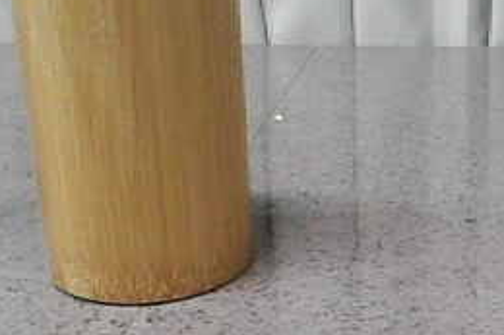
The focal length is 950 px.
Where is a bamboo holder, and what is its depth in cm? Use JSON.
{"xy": [123, 6], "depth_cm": 31.6}
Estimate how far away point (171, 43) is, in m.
0.33
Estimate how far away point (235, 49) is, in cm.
35.3
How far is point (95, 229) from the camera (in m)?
0.35
